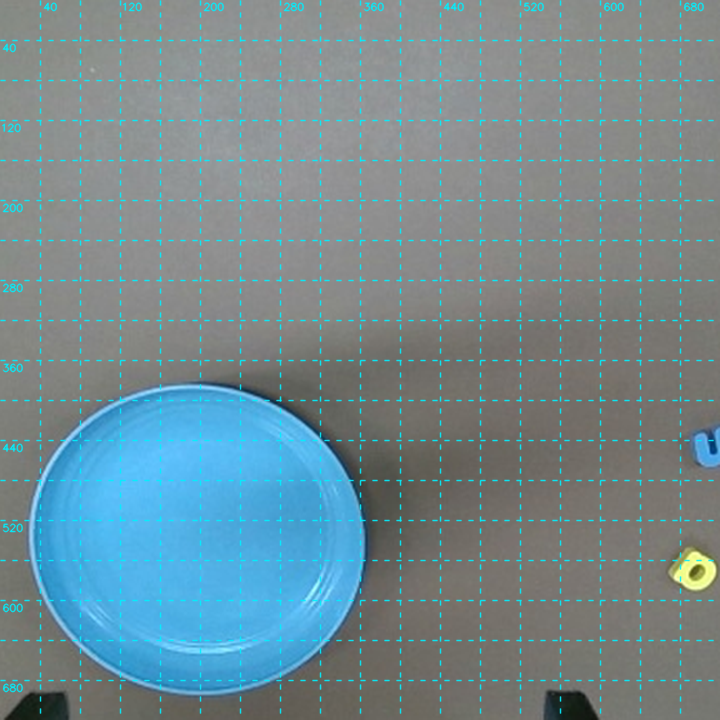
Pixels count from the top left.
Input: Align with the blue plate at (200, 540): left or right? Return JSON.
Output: {"estimate": "left"}
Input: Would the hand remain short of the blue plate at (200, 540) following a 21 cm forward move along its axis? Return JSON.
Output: {"estimate": true}
